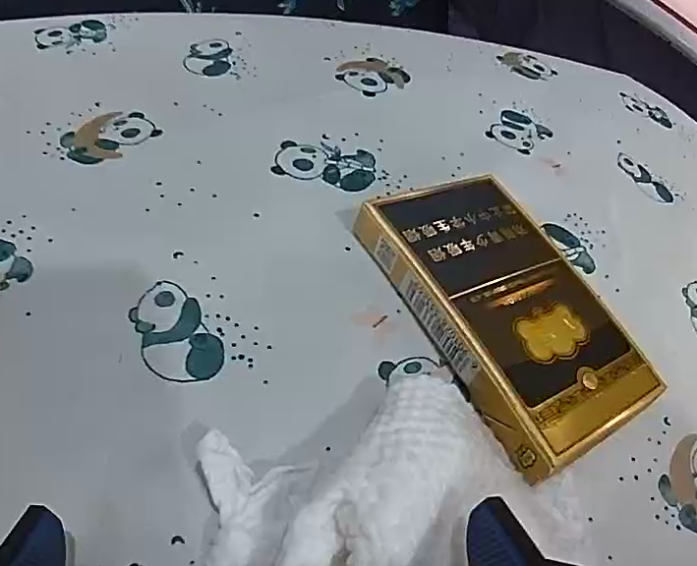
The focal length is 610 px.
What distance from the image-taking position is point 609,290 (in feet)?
0.645

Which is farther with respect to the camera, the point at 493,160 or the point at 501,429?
the point at 493,160

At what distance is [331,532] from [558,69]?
11.41 inches

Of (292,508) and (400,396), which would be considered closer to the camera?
(292,508)

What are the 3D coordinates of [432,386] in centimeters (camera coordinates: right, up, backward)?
(2.0, -2.4, -14.1)

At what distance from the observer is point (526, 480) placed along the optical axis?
14.3 centimetres

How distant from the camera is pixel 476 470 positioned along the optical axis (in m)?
0.126

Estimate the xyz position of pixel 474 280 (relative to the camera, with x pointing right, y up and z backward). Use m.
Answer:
(0.035, 0.001, -0.167)

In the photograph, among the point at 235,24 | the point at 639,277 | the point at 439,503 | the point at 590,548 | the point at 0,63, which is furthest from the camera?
the point at 235,24

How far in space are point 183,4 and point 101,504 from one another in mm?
446

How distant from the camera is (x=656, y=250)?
0.721 feet

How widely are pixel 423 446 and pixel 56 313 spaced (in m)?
0.102

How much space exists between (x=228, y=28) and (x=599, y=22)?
447 millimetres

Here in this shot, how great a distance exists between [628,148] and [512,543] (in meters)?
0.234

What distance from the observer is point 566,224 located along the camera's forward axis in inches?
8.46

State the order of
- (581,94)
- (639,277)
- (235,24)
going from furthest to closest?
(581,94), (235,24), (639,277)

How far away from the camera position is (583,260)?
0.669ft

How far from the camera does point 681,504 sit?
0.487 feet

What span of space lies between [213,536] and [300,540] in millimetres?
25

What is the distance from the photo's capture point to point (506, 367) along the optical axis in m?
0.150

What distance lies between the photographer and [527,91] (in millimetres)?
280

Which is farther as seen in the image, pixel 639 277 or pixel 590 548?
pixel 639 277

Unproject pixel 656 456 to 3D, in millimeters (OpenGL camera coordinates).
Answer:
(93, -48, -158)
